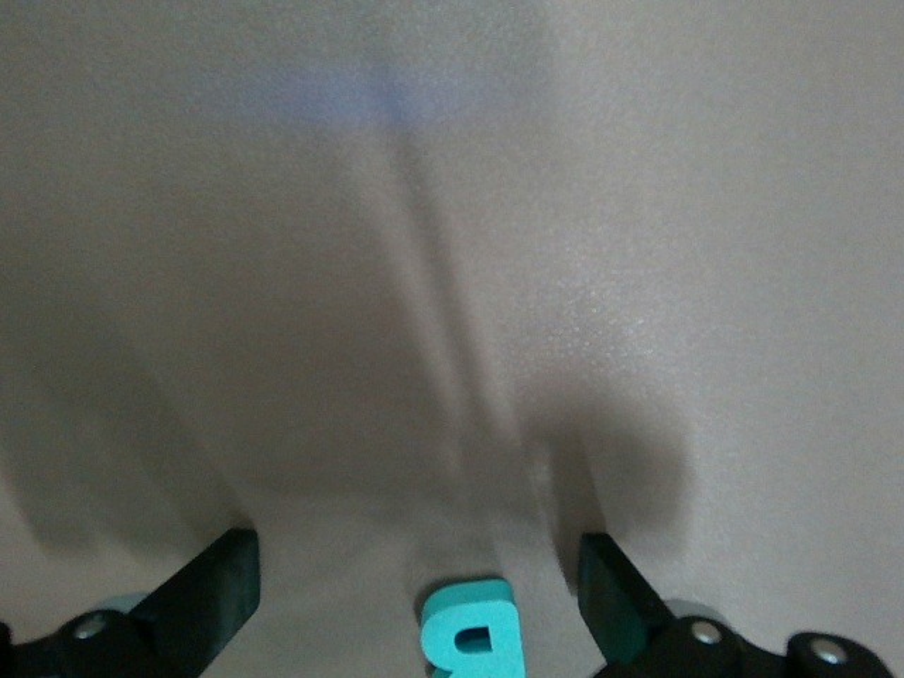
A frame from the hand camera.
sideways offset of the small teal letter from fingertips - 14 mm to the right.
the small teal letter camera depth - 133 mm.
